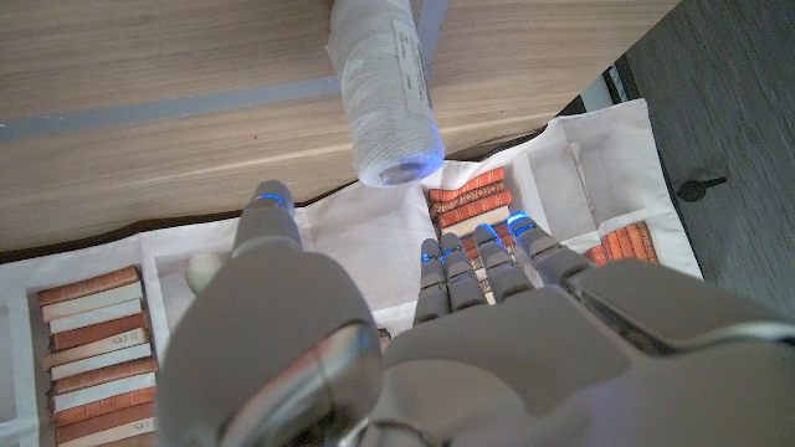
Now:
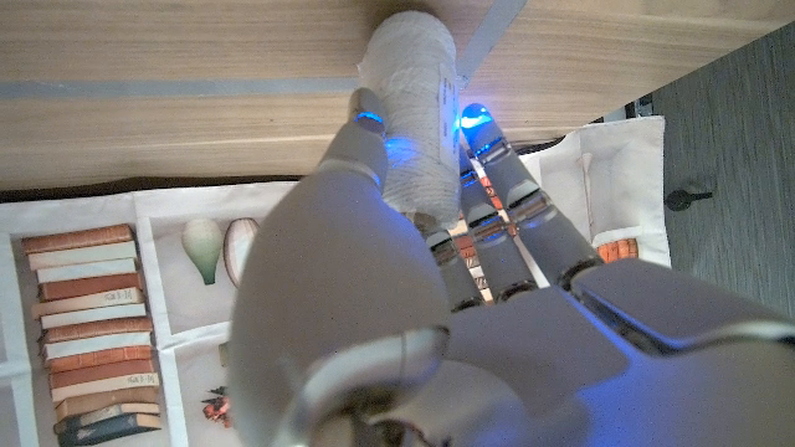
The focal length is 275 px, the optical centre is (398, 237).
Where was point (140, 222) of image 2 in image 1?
[146, 262]
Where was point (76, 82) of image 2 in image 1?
[73, 113]
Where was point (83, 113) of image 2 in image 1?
[84, 148]
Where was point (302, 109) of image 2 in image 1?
[281, 121]
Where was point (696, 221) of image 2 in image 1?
[716, 208]
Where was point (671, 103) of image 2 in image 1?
[660, 100]
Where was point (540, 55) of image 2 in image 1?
[491, 30]
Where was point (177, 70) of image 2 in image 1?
[159, 88]
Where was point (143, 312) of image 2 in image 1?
[148, 352]
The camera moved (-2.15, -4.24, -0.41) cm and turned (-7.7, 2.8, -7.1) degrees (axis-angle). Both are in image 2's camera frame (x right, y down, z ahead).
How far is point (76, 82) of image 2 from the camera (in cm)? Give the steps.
Same point in image 1: (73, 113)
Lens distortion: small, but non-square pixels can throw off triangulation
Estimated depth ≈ 17.0 cm
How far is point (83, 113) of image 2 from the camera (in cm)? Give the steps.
Same point in image 1: (84, 148)
Lens distortion: small, but non-square pixels can throw off triangulation
Estimated depth ≈ 20.3 cm
